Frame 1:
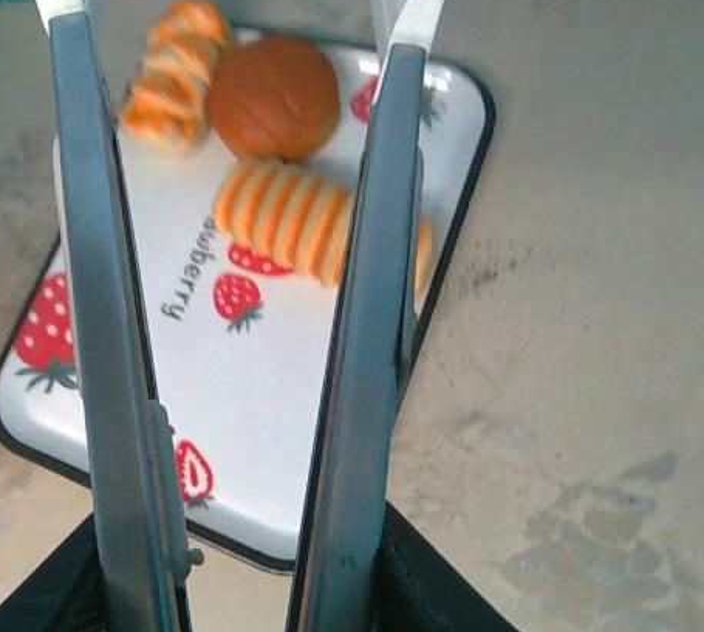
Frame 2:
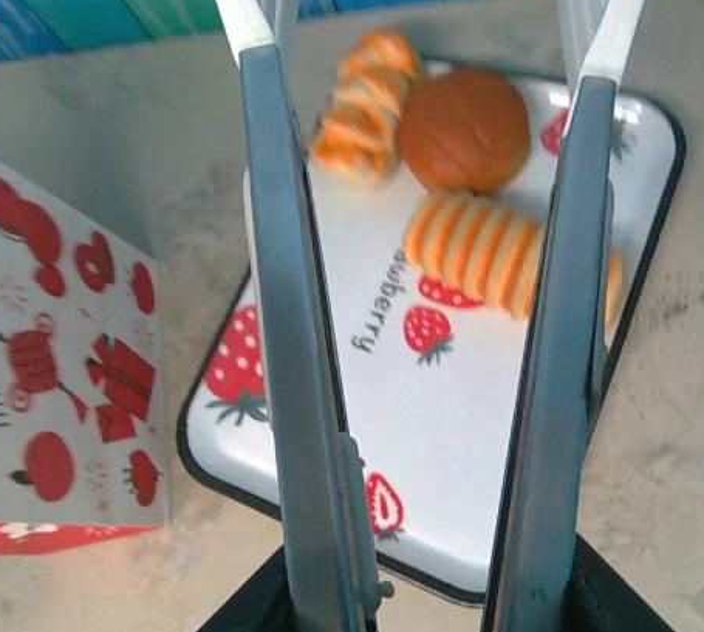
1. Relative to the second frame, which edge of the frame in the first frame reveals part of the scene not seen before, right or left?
right
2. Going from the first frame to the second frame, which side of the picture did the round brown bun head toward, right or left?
right
